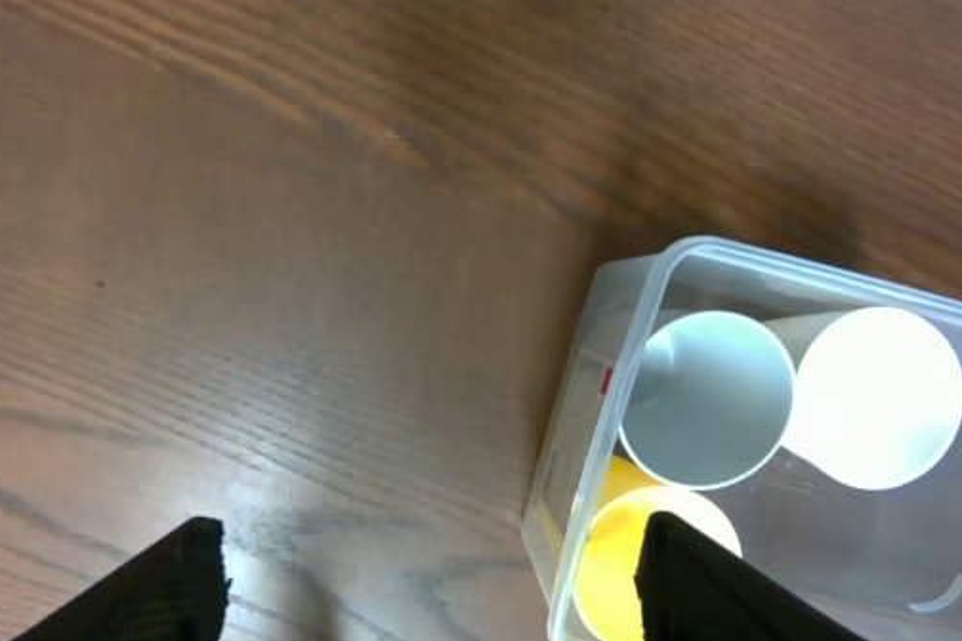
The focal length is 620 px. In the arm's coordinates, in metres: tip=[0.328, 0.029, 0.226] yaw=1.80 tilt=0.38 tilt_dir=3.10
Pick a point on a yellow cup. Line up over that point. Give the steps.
Yellow cup: pixel (636, 496)
Spot straight below the gripper: (371, 349)
Offset right in the image ≈ 0.118 m
Offset up in the image ≈ -0.059 m
Image right, in the arm's axes = (cos(yaw), sin(yaw)) = (cos(1.80), sin(1.80)) = (-0.227, 0.974)
Image up, in the arm's axes = (-sin(yaw), cos(yaw)) = (-0.974, -0.227)
Move = offset right · image right + offset up · image up = 0.118 · (-0.227, 0.974) + (-0.059) · (-0.974, -0.227) = (0.031, 0.128) m
New position = tip + move = (0.328, 0.029) + (0.031, 0.128) = (0.359, 0.157) m
Length of the move = √(0.031² + 0.128²) = 0.132 m
Already lined up (within 0.02 m)? 0.132 ≥ 0.02, so no
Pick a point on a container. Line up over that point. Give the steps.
Container: pixel (899, 558)
Spot straight below the gripper: (371, 349)
Offset right in the image ≈ 0.322 m
Offset up in the image ≈ -0.131 m
Image right, in the arm's axes = (cos(yaw), sin(yaw)) = (cos(1.80), sin(1.80)) = (-0.227, 0.974)
Image up, in the arm's axes = (-sin(yaw), cos(yaw)) = (-0.974, -0.227)
Move = offset right · image right + offset up · image up = 0.322 · (-0.227, 0.974) + (-0.131) · (-0.974, -0.227) = (0.055, 0.343) m
New position = tip + move = (0.328, 0.029) + (0.055, 0.343) = (0.383, 0.372) m
Length of the move = √(0.055² + 0.343²) = 0.347 m
Already lined up (within 0.02 m)? 0.347 ≥ 0.02, so no
